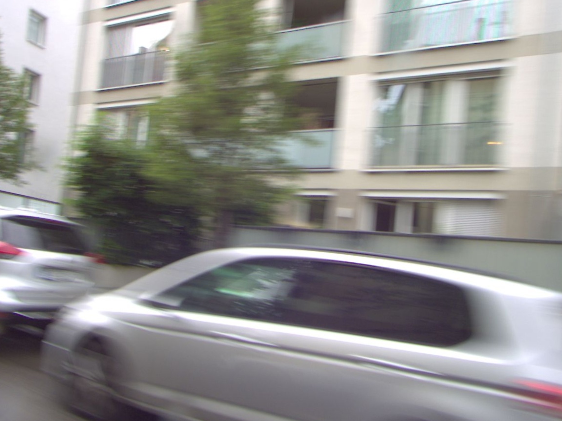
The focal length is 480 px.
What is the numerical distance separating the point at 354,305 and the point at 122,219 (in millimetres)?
8308

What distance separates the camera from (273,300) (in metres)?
3.43

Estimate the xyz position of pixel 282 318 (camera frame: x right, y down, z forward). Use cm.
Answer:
(2, 73, 337)

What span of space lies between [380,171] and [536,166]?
3.32m

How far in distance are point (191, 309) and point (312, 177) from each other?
9.14 metres

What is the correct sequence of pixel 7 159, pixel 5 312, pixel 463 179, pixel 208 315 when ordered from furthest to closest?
pixel 7 159 → pixel 463 179 → pixel 5 312 → pixel 208 315

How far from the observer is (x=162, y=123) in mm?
8492

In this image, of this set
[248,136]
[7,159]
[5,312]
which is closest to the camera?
[5,312]

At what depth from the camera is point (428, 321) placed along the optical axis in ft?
9.68

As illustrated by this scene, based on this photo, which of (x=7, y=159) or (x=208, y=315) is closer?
(x=208, y=315)

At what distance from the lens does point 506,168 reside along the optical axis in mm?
10587

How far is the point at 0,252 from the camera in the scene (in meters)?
5.38

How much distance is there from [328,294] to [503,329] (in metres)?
1.10

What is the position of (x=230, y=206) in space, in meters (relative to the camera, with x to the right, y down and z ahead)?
(-0.99, -0.06, 9.55)

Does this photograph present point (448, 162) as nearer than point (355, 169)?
Yes

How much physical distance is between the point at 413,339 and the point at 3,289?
14.9 ft

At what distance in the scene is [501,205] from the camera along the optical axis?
10542 mm

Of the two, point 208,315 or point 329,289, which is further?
point 208,315

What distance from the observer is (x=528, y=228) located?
10.2m

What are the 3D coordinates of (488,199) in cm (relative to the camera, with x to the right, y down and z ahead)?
(460, -21, 1086)

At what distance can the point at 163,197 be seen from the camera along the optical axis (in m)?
11.2

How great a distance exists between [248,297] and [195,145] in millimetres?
4558

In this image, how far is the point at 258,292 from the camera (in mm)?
5107
